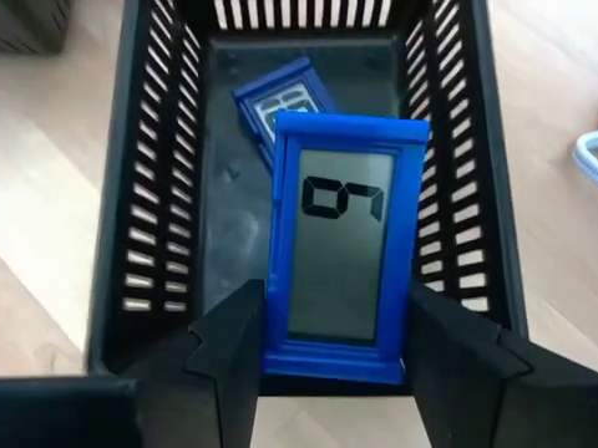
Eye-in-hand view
Question: From this vantage point, how far off is the surface at 242,111?
Answer: ~17.3 cm

Question: In this image, is the surface at 313,32 over 14 cm away from the camera? Reply YES or NO.
Answer: YES

Question: the depth at the surface at 181,23?
Answer: ~15.8 cm

Question: Please report the distance between the lens and the surface at 234,382.
Answer: ~6.8 cm

Question: What's the distance between the surface at 242,111 and the surface at 313,32?
Answer: ~5.2 cm

